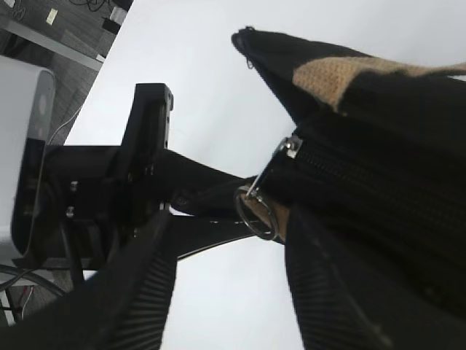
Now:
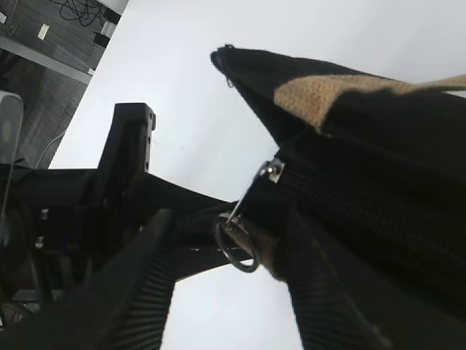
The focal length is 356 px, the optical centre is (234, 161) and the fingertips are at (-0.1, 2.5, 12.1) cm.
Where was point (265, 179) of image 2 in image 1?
[283, 154]
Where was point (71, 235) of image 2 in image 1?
[100, 207]
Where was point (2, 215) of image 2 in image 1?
[38, 186]
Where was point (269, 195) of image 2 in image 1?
[286, 169]
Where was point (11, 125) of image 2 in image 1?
[46, 99]
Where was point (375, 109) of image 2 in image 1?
[390, 89]
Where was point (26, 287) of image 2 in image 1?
[56, 255]
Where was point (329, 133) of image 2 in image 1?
[345, 112]
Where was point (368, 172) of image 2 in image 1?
[383, 149]
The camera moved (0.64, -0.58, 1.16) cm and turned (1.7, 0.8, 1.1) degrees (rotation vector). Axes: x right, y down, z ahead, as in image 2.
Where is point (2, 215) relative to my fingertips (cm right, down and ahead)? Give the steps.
Same point in image 1: (38, 186)
Lens distortion: small
Without the rotation = (38, 186) rotated by (-1.7, -0.8, -1.1) degrees = (32, 201)
Parallax in x = 32 - 2 = 30 px
Pixels from centre = 32 - 234 = -202 px
Depth = (focal length · move right - pixels from centre · move ahead) / parallax = (356 · 0.64 - (-202) · 1.16) / 30 = (227.84 - (-234.32)) / 30 = 462.16 / 30 = 15.4 cm
Right of the camera = (x - centre x) · depth / focal length = (2 - 234) · 15.4 / 356 = -10.0 cm
Down from the camera = (y - centre y) · depth / focal length = (215 - 161) · 15.4 / 356 = 2.3 cm
From the fingertips = (right, down, depth) - fingertips = (-10.0, 2.3, 15.4) - (-0.1, 2.5, 12.1) = (-9.9, -0.2, 3.3) cm
Between the fingers? no
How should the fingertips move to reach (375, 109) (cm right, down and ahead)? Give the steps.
Same point in image 1: (390, 89)
Lens distortion: small, but the point shifts too little to triangulate reliably
Depth ≈ 11.9 cm
Right of the camera = (x - centre x) · depth / focal length = (375 - 234) · 11.9 / 356 = 4.7 cm
Down from the camera = (y - centre y) · depth / focal length = (109 - 161) · 11.9 / 356 = -1.7 cm
From the fingertips = (right, down, depth) - fingertips = (4.7, -1.7, 11.9) - (-0.1, 2.5, 12.1) = (4.8, -4.2, -0.2) cm
Between the fingers? no
